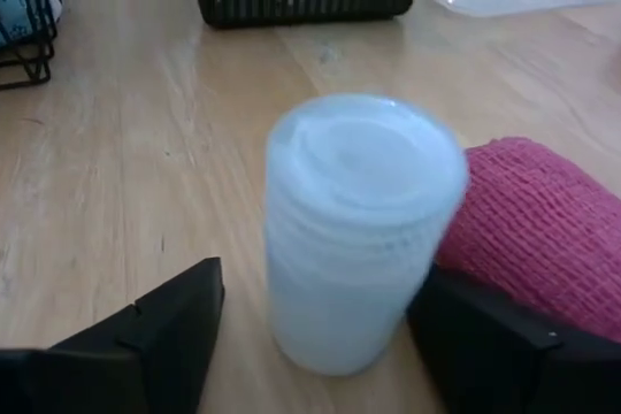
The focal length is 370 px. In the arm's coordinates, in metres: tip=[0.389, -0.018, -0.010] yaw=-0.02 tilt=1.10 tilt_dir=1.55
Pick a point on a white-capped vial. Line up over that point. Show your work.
White-capped vial: at (358, 230)
Going straight down, the gripper lands at: (310, 272)
Error right in the image ≈ 0.003 m
Error up in the image ≈ -0.020 m, after correcting for the viewing angle (in raw pixels, the point is above the landing spot)
Image right, in the arm's axes = (cos(yaw), sin(yaw)) = (cos(-0.02), sin(-0.02)) = (1.000, -0.020)
Image up, in the arm's axes = (-sin(yaw), cos(yaw)) = (0.020, 1.000)
Move = error right × image right + error up × image up = 0.003 × (1.000, -0.020) + (-0.020) × (0.020, 1.000) = (0.003, -0.020) m
Target = tip + move = (0.389, -0.018) + (0.003, -0.020) = (0.392, -0.038) m
Length of the move = √(0.003² + (-0.020)²) = 0.02022 m
Already lined up (within 0.02 m)? 0.02022 ≥ 0.02, so no
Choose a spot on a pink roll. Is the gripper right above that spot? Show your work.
Pink roll: at (533, 224)
Going straight down, the gripper lands at: (310, 272)
Error right in the image ≈ 0.046 m
Error up in the image ≈ -0.008 m, after correcting for the viewing angle (in raw pixels, the point is above the landing spot)
Image right, in the arm's axes = (cos(yaw), sin(yaw)) = (cos(-0.02), sin(-0.02)) = (1.000, -0.020)
Image up, in the arm's axes = (-sin(yaw), cos(yaw)) = (0.020, 1.000)
Move = error right × image right + error up × image up = 0.046 × (1.000, -0.020) + (-0.008) × (0.020, 1.000) = (0.046, -0.009) m
Target = tip + move = (0.389, -0.018) + (0.046, -0.009) = (0.435, -0.027) m
Length of the move = √(0.046² + (-0.009)²) = 0.047 m
Lined up (within 0.02 m)? 0.047 ≥ 0.02, so no
